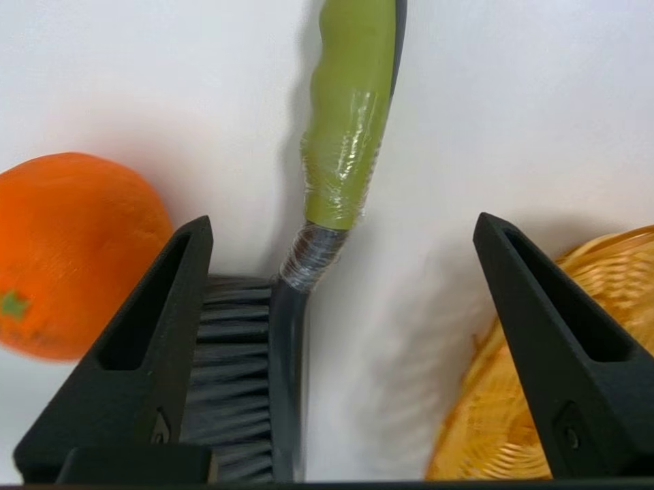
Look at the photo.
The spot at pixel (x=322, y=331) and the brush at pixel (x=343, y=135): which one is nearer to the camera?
The brush at pixel (x=343, y=135)

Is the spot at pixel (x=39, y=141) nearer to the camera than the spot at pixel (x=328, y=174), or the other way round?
The spot at pixel (x=328, y=174)

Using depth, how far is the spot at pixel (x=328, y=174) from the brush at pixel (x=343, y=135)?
1.5 cm

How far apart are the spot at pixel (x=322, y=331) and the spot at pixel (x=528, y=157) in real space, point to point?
12.3 cm

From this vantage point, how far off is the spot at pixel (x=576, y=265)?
17.2 cm

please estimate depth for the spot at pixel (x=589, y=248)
16.6 cm

